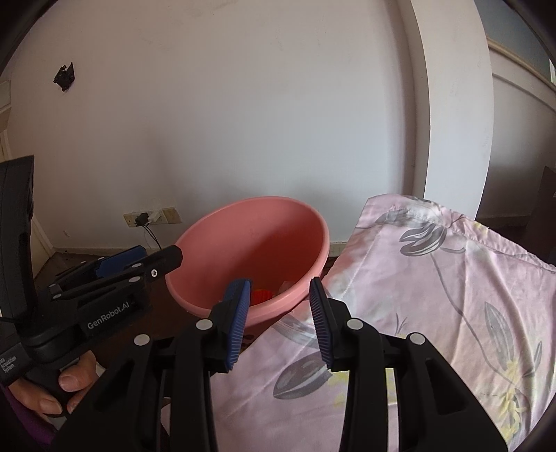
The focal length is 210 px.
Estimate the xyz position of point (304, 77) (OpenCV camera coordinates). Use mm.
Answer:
(76, -450, 516)

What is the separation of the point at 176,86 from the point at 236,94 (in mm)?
233

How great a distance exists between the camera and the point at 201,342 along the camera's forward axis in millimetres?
67

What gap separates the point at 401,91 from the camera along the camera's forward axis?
47.5 centimetres

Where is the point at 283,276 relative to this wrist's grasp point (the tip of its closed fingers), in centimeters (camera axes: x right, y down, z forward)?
(0.7, 5.5, 28.3)

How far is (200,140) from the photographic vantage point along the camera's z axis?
2.268 feet

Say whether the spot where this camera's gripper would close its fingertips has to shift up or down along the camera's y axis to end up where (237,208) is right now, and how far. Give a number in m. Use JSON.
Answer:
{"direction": "up", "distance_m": 0.073}

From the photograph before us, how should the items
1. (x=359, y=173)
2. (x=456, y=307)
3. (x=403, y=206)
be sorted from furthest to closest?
(x=359, y=173) > (x=403, y=206) > (x=456, y=307)

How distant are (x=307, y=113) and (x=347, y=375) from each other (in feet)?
2.15

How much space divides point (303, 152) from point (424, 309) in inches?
23.74

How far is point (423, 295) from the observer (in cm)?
19.1

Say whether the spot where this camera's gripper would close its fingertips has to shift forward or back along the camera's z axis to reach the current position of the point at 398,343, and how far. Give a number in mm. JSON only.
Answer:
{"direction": "back", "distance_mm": 61}

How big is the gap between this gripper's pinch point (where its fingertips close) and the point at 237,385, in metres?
0.11

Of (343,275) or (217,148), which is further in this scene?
(217,148)

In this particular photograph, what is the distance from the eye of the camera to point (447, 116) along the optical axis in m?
0.39

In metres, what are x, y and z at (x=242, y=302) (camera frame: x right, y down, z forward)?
(-0.018, 0.036, 0.100)

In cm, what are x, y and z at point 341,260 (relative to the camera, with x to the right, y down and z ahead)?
(7.7, 3.8, 25.8)

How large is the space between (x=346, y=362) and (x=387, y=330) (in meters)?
0.15

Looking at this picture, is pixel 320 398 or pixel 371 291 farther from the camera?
pixel 371 291

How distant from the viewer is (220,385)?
0.15 m

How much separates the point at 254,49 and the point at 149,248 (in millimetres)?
1157

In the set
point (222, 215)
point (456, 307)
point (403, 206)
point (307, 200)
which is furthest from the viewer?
point (307, 200)

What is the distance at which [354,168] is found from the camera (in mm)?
672

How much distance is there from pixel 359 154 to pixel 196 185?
24.78 inches

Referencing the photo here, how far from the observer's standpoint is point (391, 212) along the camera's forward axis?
29.5 cm

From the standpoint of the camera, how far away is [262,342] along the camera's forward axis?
18.4 centimetres

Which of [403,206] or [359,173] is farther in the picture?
[359,173]
